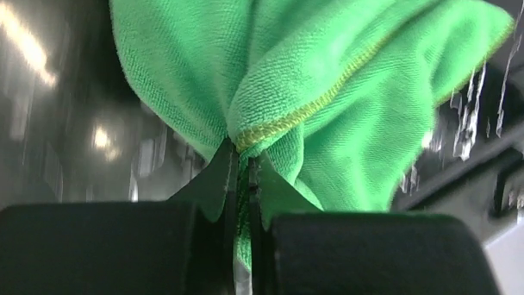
<question>How much left-right adjustment before the fingers are lined up with the bright green towel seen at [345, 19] (cm)? Round it.</question>
<answer>Right by 4 centimeters.</answer>
<question>In the direction the fingers point, how far is the bright green towel ahead of the jaws (cm)? Round it.</question>
<answer>4 centimeters.</answer>
